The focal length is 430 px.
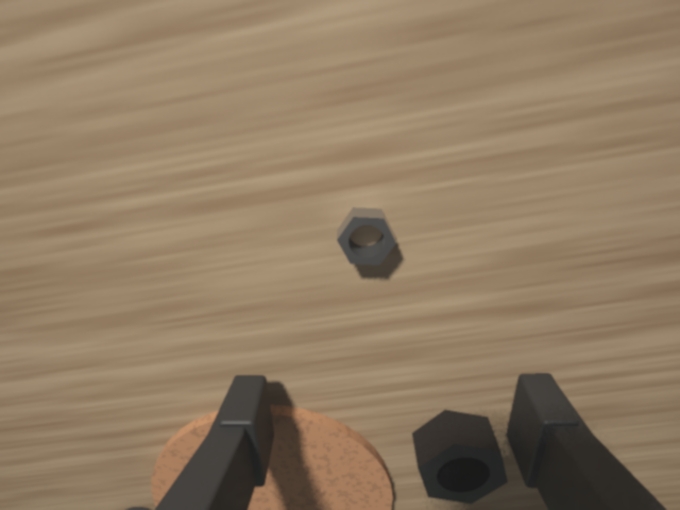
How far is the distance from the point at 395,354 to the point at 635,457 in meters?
0.097

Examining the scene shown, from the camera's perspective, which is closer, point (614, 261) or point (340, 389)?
point (614, 261)

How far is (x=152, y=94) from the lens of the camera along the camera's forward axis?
0.099 metres

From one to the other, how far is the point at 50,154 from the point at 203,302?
0.172 feet

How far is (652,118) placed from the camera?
100 mm

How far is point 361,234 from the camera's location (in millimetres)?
114

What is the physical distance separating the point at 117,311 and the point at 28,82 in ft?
0.204

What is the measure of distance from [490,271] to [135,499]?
15.5 cm

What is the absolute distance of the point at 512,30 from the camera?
3.63 inches

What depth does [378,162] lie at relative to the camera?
10.5 cm

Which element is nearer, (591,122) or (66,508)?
(591,122)

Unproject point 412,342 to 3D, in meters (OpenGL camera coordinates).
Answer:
(0.022, -0.026, -0.130)

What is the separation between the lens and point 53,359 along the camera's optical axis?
0.439 ft

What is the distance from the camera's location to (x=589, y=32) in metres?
0.092

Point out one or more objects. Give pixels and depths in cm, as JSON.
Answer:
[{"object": "coaster", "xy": [299, 464], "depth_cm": 14.8}, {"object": "nut", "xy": [369, 251], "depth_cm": 11.2}]

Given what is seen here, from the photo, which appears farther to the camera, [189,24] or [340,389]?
[340,389]

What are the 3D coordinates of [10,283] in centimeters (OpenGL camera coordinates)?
(-9.3, -0.8, -12.2)

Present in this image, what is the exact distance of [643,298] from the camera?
122 millimetres
